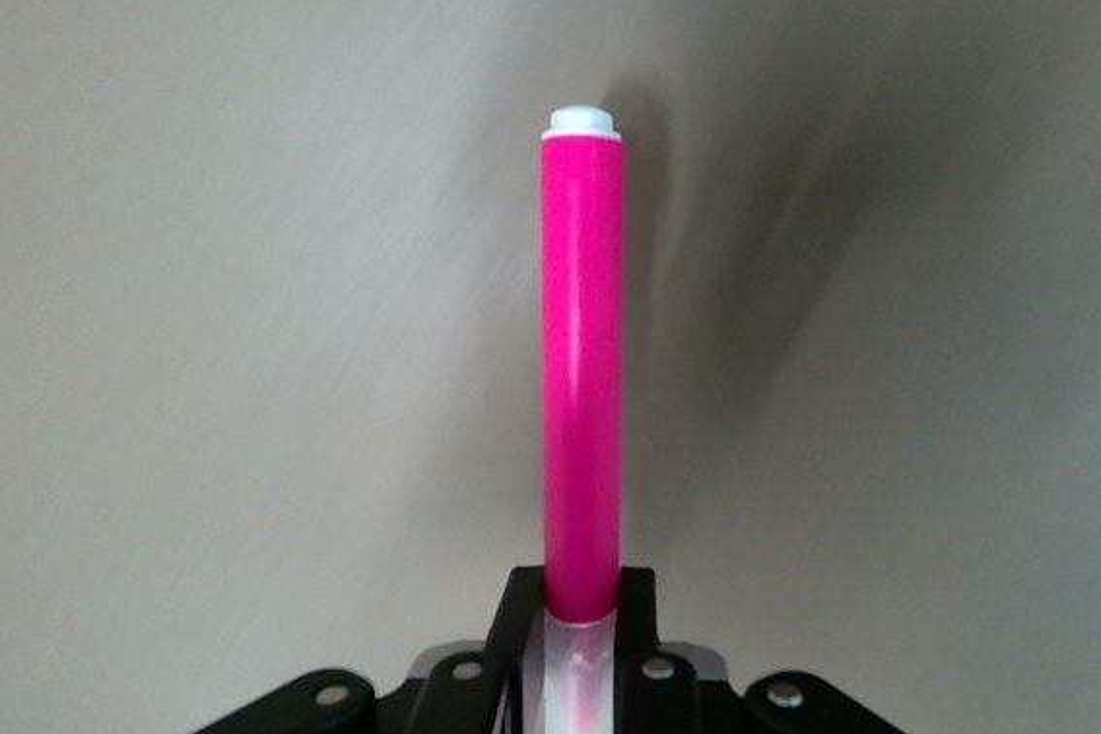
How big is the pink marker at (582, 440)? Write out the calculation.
True size ≈ 9.4 cm
Edge pixels: (582, 107), (582, 622)
Size in pixels = 622 − 107 = 515 px
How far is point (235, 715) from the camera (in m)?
0.105
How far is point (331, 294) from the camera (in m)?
0.181
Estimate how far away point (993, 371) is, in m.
0.192
